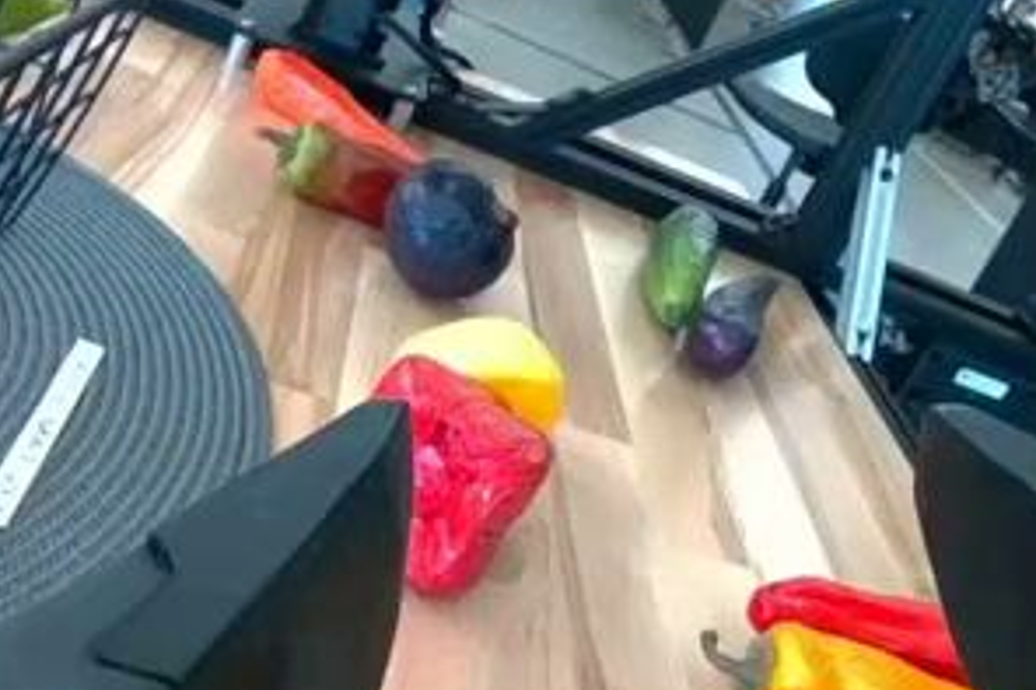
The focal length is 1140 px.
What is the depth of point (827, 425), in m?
0.614
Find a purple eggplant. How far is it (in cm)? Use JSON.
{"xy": [722, 337], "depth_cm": 58.1}
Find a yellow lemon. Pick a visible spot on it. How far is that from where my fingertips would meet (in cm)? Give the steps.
Where the fingertips would meet: at (690, 462), depth ≈ 11.0 cm
Yellow lemon: at (488, 345), depth ≈ 42.3 cm
Forward = object depth − fingertip depth = 42.3 − 11.0 = 31.3 cm
Right of the fingertips ≈ -4.6 cm
Down from the fingertips ≈ 1.1 cm
Straight-line distance = √(forward² + right² + down²) = √(31.3² + (-4.6)² + 1.1²) = 31.7 cm
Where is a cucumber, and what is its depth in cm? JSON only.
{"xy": [684, 253], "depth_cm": 66.2}
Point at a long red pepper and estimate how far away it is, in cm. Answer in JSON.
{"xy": [901, 625], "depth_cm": 40.7}
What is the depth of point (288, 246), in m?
0.520
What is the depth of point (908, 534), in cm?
54.3
